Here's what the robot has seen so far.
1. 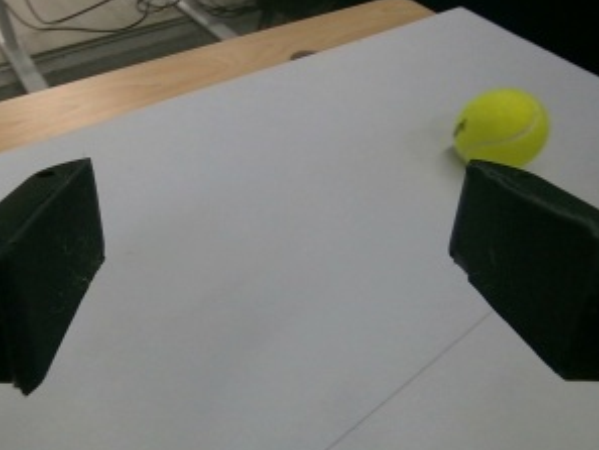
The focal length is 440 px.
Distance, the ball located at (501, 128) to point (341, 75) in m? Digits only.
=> 0.178
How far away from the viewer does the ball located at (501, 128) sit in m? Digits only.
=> 0.343
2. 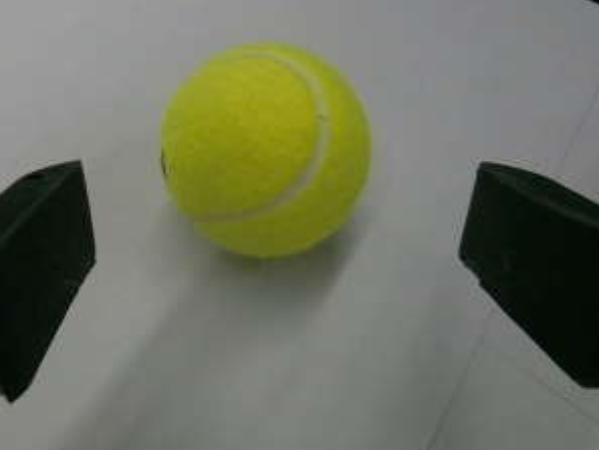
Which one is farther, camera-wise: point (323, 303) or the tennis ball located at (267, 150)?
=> point (323, 303)
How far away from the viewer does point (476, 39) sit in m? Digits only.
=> 0.252
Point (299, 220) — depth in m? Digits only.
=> 0.121
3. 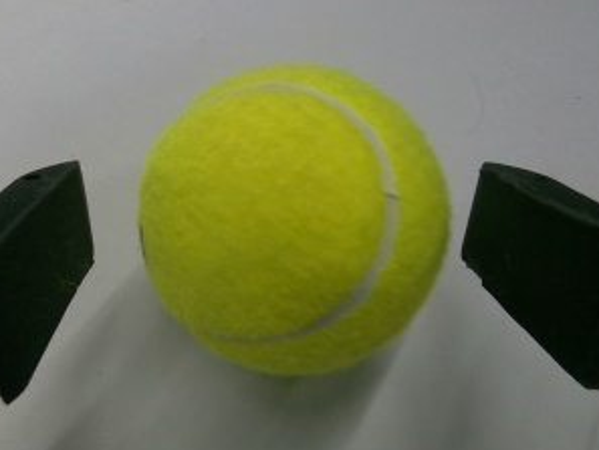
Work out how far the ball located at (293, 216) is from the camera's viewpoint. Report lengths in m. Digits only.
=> 0.069
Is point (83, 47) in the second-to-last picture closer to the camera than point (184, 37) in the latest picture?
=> no
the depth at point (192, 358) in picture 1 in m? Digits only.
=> 0.239
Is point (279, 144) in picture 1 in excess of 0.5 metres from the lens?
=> no
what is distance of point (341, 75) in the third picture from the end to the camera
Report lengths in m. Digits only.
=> 0.459
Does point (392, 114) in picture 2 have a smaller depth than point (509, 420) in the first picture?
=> yes
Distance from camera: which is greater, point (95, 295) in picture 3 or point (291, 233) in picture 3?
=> point (95, 295) in picture 3
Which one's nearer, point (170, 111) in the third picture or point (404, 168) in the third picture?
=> point (404, 168) in the third picture
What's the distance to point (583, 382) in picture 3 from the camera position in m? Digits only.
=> 0.073
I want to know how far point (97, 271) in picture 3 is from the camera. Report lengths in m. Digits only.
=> 0.119
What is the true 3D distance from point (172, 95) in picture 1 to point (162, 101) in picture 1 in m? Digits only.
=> 0.048
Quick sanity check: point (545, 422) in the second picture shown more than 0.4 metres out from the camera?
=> no
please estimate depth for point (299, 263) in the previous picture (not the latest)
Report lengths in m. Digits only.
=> 0.162
